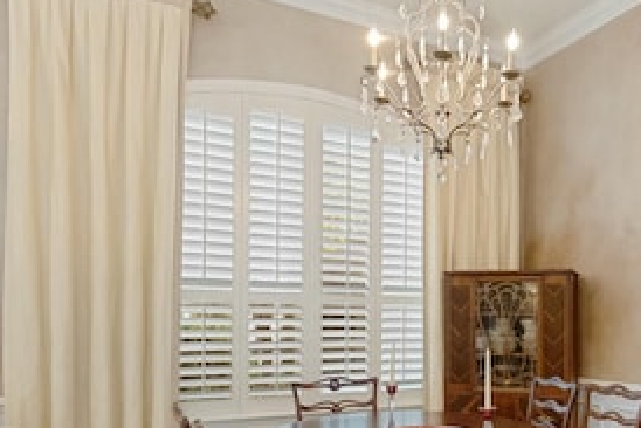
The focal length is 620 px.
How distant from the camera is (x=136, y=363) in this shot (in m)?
3.71

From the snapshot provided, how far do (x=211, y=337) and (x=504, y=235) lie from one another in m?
2.22

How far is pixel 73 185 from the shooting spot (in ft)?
12.6

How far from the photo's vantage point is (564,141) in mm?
4468

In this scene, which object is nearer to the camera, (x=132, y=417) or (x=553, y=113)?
(x=132, y=417)

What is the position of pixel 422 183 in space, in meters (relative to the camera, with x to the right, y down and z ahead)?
(0.76, -0.21, 4.60)

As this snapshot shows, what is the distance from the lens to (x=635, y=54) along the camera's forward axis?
3886 millimetres

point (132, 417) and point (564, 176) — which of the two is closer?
point (132, 417)

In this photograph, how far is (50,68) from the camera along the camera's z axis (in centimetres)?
390

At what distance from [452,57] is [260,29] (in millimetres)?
2072

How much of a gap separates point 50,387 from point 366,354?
1.80m

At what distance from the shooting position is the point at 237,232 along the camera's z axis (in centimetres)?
419

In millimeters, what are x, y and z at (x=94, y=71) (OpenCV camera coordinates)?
(-1115, -707, 3943)

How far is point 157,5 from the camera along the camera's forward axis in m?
4.13

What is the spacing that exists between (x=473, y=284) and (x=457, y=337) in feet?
1.31

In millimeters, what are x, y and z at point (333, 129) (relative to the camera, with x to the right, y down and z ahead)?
(132, -541, 4471)

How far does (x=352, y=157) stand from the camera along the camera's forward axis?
4475 millimetres

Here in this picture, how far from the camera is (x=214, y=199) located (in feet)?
13.7

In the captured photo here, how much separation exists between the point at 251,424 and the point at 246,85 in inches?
83.7

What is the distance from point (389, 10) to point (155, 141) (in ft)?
5.96
